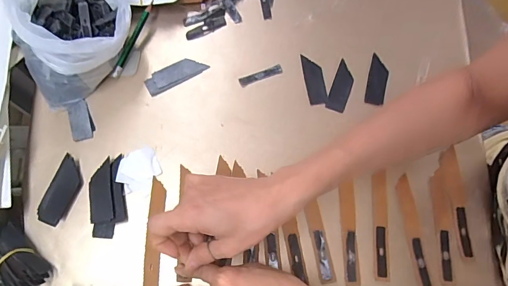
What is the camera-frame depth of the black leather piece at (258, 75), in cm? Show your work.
Edges: (239, 83), (281, 68)
Real size across the view ~ 5.4 cm
Size in the image = sqrt((281 - 239)**2 + (83 - 68)**2) = 45 px
Focal length ~ 360 px
Distance from the camera = focal length * real size / size in the image = 360 * 5.4 / 45 = 43.2 cm
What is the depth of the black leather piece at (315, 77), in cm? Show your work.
Edges: (303, 55), (314, 105)
Real size across the view ~ 6.2 cm
Size in the image = sqrt((314 - 303)**2 + (105 - 55)**2) = 51 px
Distance from the camera = focal length * real size / size in the image = 360 * 6.2 / 51 = 43.8 cm
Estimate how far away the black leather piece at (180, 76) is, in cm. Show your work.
Edges: (150, 95), (208, 65)
Real size across the view ~ 7.9 cm
Size in the image = sqrt((208 - 150)**2 + (95 - 65)**2) = 65 px
Distance from the camera = focal length * real size / size in the image = 360 * 7.9 / 65 = 43.8 cm
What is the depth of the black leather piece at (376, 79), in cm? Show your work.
Edges: (377, 54), (367, 103)
Real size across the view ~ 6.1 cm
Size in the image = sqrt((377 - 367)**2 + (103 - 54)**2) = 50 px
Distance from the camera = focal length * real size / size in the image = 360 * 6.1 / 50 = 43.9 cm
